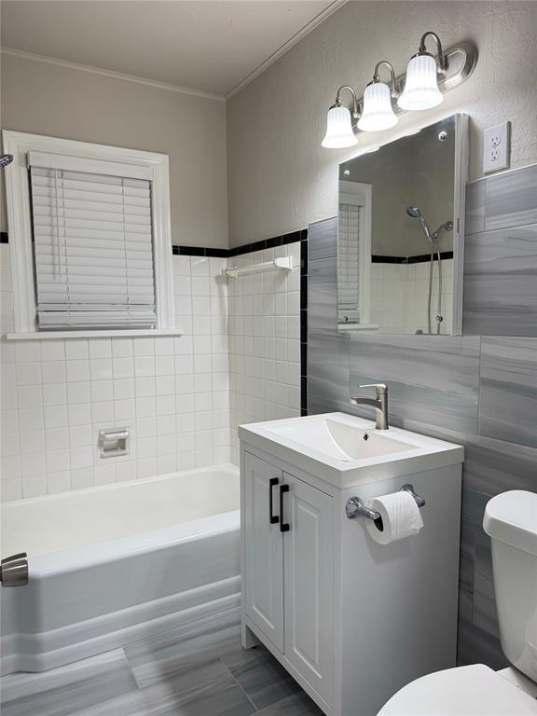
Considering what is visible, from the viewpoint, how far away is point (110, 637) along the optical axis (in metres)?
1.97

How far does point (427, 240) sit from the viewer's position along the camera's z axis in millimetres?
1659

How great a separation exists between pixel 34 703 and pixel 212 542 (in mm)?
812

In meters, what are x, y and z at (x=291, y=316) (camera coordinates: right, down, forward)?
(0.11, -0.21, 2.46)

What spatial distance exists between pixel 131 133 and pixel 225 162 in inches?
22.5

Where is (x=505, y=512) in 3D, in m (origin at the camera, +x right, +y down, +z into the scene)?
(0.57, 0.37, 1.18)

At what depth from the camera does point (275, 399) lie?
2.64 m

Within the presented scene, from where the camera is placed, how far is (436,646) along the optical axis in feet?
5.16

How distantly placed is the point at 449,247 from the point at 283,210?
3.63 ft

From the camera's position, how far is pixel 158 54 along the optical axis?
95.8 inches

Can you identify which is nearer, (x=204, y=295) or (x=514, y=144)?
(x=514, y=144)

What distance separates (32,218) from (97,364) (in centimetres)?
81

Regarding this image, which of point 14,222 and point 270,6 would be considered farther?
point 14,222

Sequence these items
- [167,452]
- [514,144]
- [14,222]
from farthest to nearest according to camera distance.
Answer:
[167,452]
[14,222]
[514,144]

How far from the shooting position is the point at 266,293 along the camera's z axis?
2.65 meters

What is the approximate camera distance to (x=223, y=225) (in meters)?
3.03

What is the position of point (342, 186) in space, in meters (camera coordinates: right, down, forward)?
(0.30, -0.70, 2.02)

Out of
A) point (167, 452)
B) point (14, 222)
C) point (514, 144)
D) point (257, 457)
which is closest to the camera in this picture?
point (514, 144)

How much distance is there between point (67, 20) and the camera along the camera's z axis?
2154 millimetres

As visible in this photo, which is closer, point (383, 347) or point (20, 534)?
point (383, 347)

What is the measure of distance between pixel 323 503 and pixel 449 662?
75 centimetres

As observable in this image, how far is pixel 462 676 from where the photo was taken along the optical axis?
1137 millimetres

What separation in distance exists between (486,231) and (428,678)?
3.95 feet
